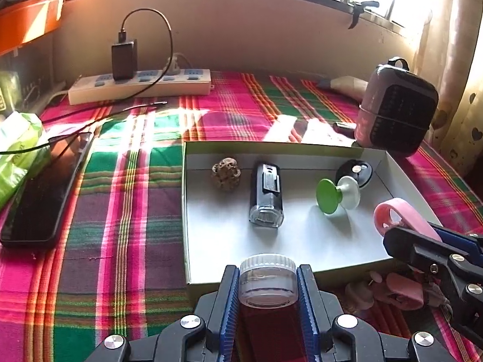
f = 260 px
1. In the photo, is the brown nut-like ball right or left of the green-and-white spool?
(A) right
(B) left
(B)
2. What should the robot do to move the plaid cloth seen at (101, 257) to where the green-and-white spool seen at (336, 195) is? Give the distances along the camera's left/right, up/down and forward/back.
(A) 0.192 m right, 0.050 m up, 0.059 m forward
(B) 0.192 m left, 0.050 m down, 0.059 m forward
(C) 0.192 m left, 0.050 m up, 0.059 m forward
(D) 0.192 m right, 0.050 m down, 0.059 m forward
(A)
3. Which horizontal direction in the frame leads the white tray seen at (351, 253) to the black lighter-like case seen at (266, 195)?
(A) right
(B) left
(B)
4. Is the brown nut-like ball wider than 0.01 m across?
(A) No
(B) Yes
(B)
